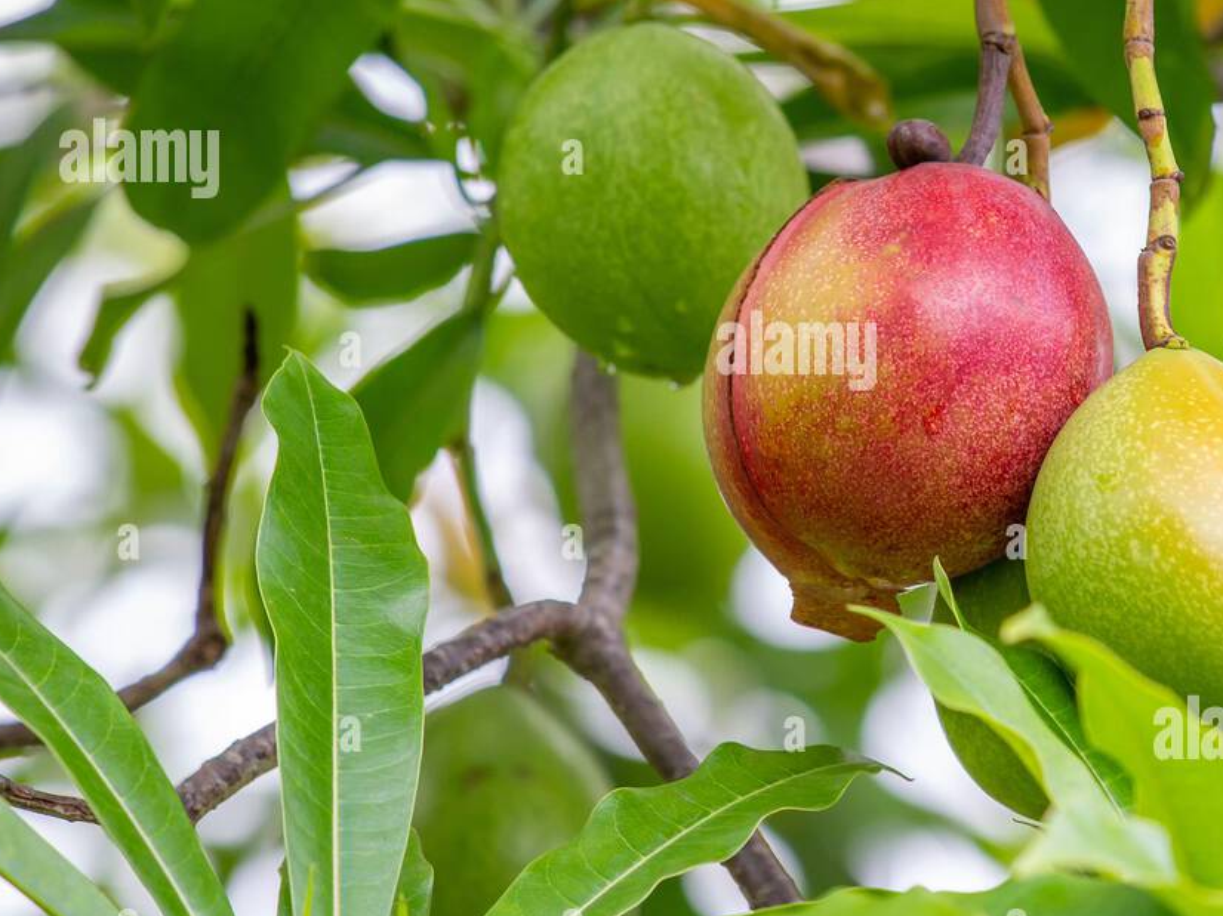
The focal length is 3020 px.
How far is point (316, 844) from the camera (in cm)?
54.2
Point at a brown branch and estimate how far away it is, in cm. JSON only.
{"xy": [486, 647], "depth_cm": 60.3}
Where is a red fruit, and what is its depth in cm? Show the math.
Location: (923, 394)
Edge pixels: (791, 614), (1007, 182)
Size in the image = √((1007 - 791)² + (614 - 182)²) = 483 px
Actual size ≈ 8.7 cm
Distance from the camera = focal length · actual size / size in the image = 3020 · 8.7 / 483 = 54.4 cm
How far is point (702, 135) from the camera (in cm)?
65.1
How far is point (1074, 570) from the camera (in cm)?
50.9
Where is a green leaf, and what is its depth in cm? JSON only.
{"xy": [342, 669], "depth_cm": 55.5}
